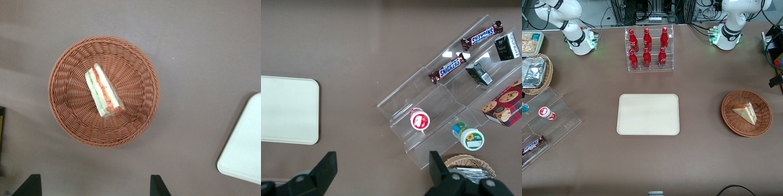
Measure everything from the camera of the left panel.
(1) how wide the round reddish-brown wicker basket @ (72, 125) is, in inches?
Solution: roughly 11.5 inches
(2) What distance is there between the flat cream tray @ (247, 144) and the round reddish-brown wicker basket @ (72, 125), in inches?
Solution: roughly 20.8 inches
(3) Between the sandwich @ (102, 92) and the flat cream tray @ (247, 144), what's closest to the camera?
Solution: the sandwich
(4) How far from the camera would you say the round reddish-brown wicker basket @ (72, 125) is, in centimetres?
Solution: roughly 53.4 centimetres
